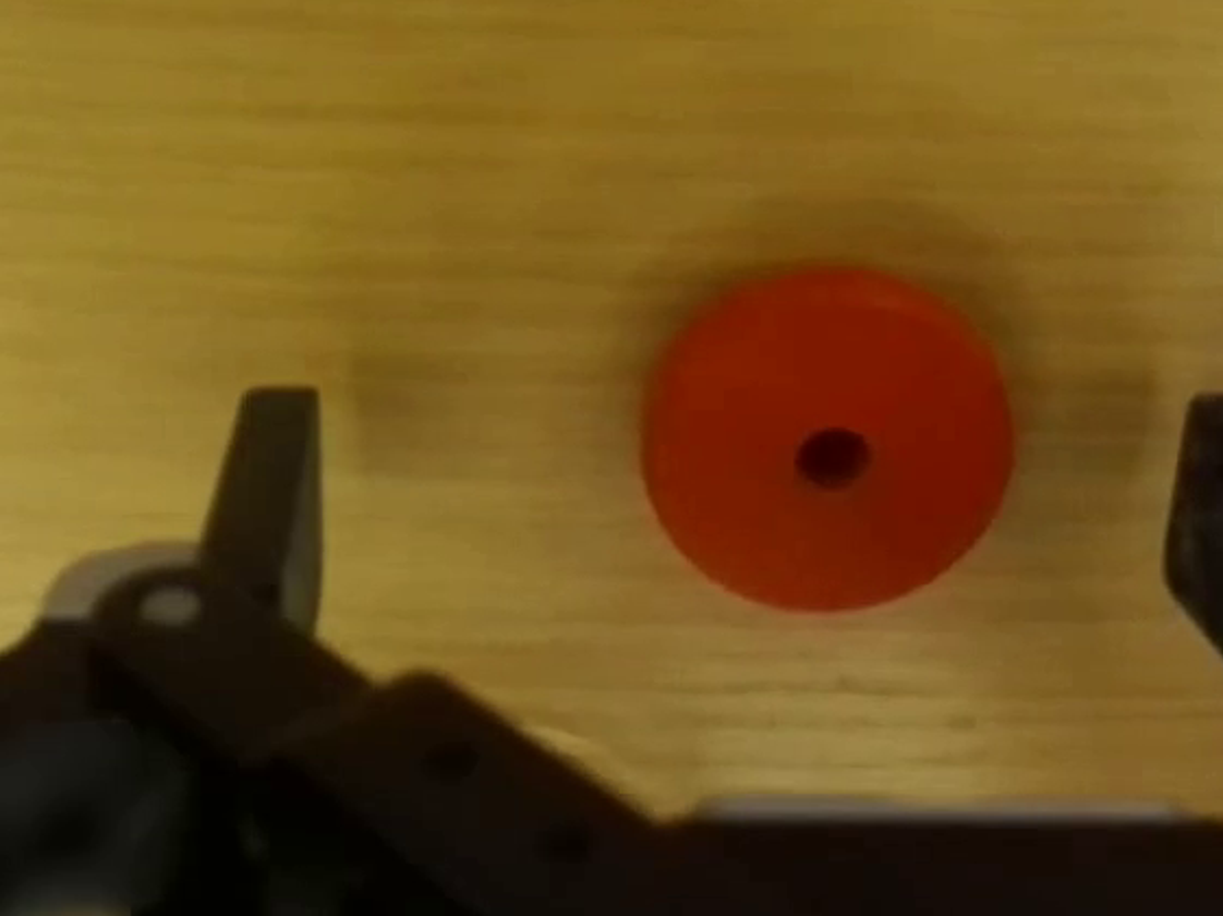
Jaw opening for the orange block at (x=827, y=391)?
37 mm

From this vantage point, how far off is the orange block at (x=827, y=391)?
159 mm

